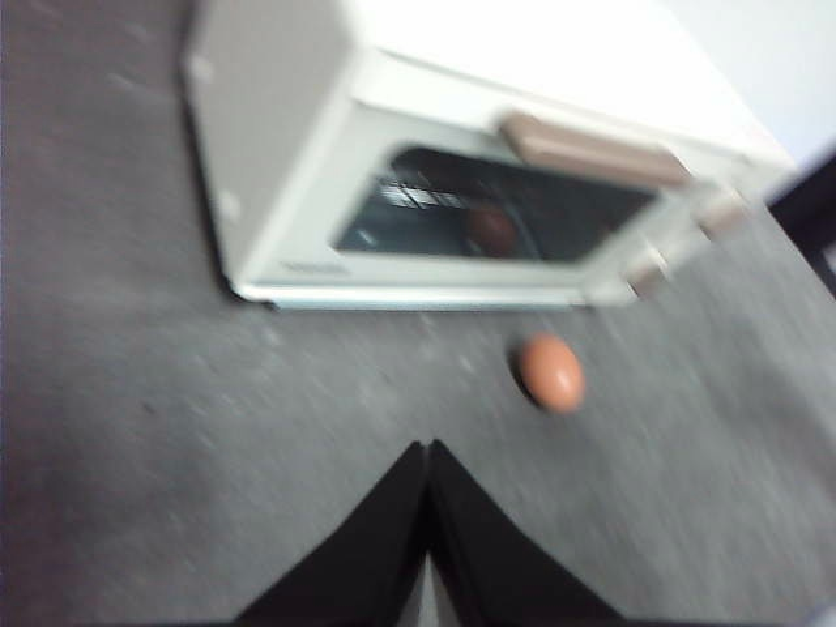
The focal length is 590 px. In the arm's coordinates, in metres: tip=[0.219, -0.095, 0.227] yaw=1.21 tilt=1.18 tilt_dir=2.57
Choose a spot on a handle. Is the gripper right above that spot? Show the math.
Handle: at (553, 146)
Spot straight below the gripper: below the image
Error right in the image ≈ 0.068 m
Error up in the image ≈ 0.187 m
Image right, in the arm's axes = (cos(yaw), sin(yaw)) = (cos(1.21), sin(1.21)) = (0.353, 0.936)
Image up, in the arm's axes = (-sin(yaw), cos(yaw)) = (-0.936, 0.353)
Move = error right × image right + error up × image up = 0.068 × (0.353, 0.936) + 0.187 × (-0.936, 0.353) = (-0.151, 0.130) m
Target = tip + move = (0.219, -0.095) + (-0.151, 0.130) = (0.068, 0.035) m
Distance to move = √((-0.151)² + 0.130²) = 0.199 m
Lined up (within 0.02 m)? 0.199 ≥ 0.02, so no
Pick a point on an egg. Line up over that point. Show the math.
Egg: at (550, 366)
Spot straight below the gripper: below the image
Error right in the image ≈ 0.190 m
Error up in the image ≈ 0.220 m
Image right, in the arm's axes = (cos(yaw), sin(yaw)) = (cos(1.21), sin(1.21)) = (0.353, 0.936)
Image up, in the arm's axes = (-sin(yaw), cos(yaw)) = (-0.936, 0.353)
Move = error right × image right + error up × image up = 0.190 × (0.353, 0.936) + 0.220 × (-0.936, 0.353) = (-0.139, 0.256) m
Target = tip + move = (0.219, -0.095) + (-0.139, 0.256) = (0.080, 0.161) m
Distance to move = √((-0.139)² + 0.256²) = 0.291 m
Lined up before moving (within 0.02 m)? 0.291 ≥ 0.02, so no
